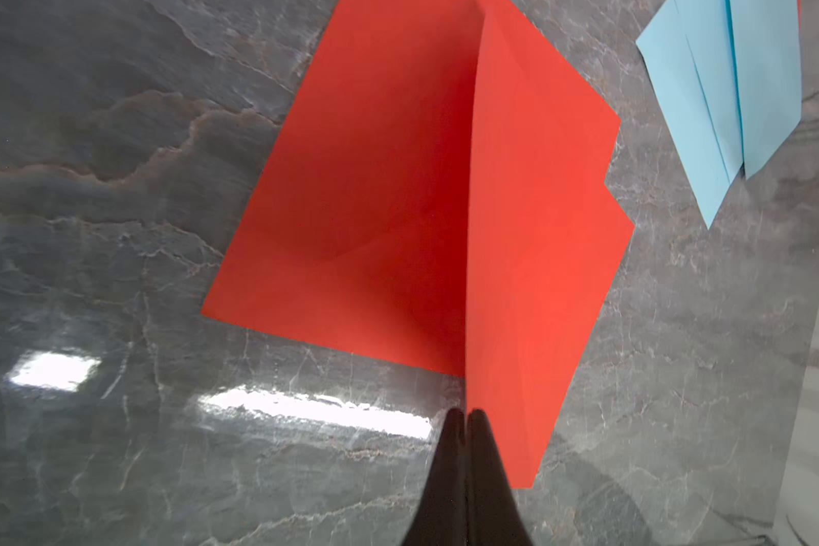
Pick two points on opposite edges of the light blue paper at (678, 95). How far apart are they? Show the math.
Actual span ~ 18.7 cm
Edges: (654, 16), (715, 212)
Apparent span = sqrt((715 - 654)**2 + (212 - 16)**2) = 205 px
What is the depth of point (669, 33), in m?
0.277
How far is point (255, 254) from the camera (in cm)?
13.4
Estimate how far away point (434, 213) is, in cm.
17.5
